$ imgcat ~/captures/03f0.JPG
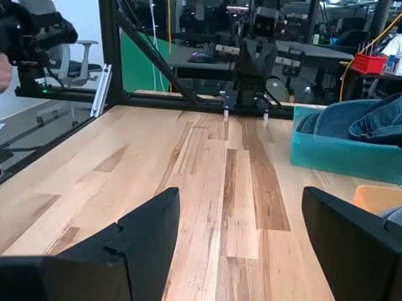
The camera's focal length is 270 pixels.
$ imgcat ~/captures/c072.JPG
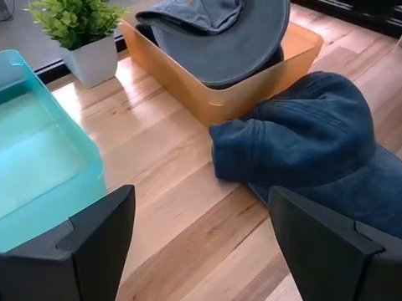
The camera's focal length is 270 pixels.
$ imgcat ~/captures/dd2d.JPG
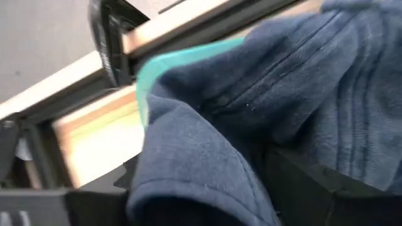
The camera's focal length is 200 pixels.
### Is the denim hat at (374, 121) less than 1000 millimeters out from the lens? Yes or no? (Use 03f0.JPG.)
yes

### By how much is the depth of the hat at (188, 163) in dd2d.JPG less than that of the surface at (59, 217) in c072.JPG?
181 millimeters

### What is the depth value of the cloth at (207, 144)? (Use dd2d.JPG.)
approximately 74 millimeters

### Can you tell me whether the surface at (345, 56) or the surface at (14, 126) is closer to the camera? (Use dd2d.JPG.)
the surface at (345, 56)

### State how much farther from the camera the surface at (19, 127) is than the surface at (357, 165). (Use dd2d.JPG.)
approximately 108 millimeters

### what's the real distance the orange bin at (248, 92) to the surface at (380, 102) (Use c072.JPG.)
approximately 211 millimeters

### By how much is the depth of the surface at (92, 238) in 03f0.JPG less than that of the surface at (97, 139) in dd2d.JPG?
137 millimeters

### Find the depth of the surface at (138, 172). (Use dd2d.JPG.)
approximately 67 millimeters

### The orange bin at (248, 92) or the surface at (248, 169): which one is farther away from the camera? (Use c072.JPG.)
the orange bin at (248, 92)

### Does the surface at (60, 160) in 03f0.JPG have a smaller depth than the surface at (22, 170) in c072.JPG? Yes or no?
no

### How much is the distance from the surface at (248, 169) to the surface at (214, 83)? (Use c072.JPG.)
approximately 138 millimeters

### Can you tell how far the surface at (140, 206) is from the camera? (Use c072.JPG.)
approximately 281 millimeters

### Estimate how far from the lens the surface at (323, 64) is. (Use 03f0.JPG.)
approximately 1133 millimeters

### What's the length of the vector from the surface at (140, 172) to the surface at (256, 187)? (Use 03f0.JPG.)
approximately 192 millimeters

